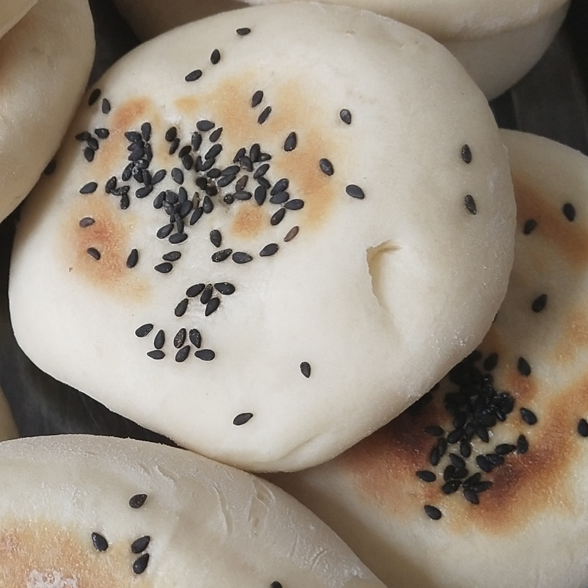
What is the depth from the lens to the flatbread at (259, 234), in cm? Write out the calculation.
Opposite edges: (14, 237), (514, 234)
Actual span across the view: about 8.9 cm
Span in pixels = sqrt((514 - 14)^2 + (237 - 234)^2) = 500 px
Focal length: about 1350 px
Distance = focal length * actual span / span in pixels = 1350 * 8.9 / 500 = 24.0 cm
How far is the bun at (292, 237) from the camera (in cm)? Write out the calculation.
Opposite edges: (15, 237), (515, 237)
Actual span across the view: about 8.9 cm
Span in pixels = 515 - 15 = 500 px
Distance = focal length * actual span / span in pixels = 1350 * 8.9 / 500 = 24.0 cm
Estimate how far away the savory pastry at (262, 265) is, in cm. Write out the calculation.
Opposite edges: (15, 237), (513, 237)
Actual span across the view: about 8.9 cm
Span in pixels = 513 - 15 = 498 px
Distance = focal length * actual span / span in pixels = 1350 * 8.9 / 498 = 24.1 cm
